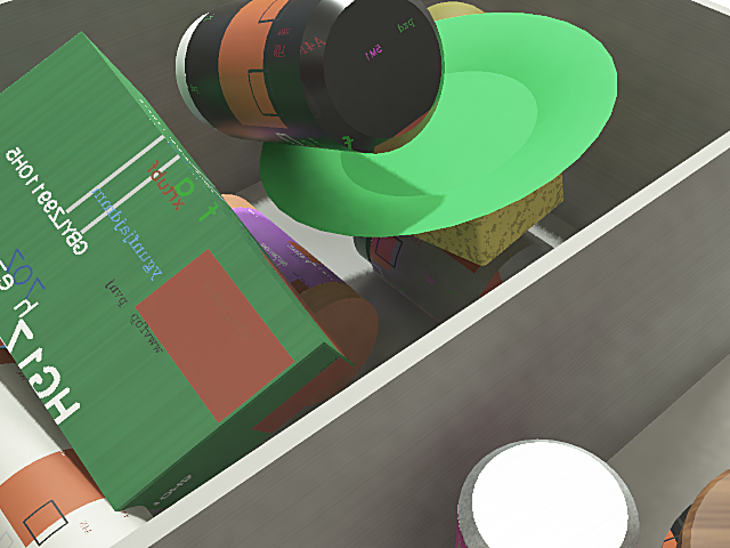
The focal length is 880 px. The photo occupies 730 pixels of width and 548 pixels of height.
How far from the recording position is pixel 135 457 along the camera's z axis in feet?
1.003

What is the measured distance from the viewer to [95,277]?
32.4 centimetres

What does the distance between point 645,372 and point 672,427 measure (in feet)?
0.205

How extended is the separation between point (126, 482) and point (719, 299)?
27.3 centimetres

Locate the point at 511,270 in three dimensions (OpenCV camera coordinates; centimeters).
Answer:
(7.2, -0.2, 42.4)

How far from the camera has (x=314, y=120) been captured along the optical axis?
31.1 cm

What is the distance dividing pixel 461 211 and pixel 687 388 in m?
0.189

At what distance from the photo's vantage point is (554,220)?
21.50 inches

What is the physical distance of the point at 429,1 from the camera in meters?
0.549

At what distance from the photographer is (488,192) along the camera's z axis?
343 mm

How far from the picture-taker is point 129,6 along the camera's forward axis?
46.1 cm

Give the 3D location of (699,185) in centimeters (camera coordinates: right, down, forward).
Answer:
(12.3, -3.3, 31.6)

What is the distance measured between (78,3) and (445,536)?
0.311m

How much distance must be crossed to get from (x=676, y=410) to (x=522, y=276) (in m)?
0.212

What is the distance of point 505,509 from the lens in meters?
0.253

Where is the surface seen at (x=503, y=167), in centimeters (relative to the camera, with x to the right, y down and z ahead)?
(5.7, -4.4, 36.1)

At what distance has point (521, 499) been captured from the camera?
0.838ft
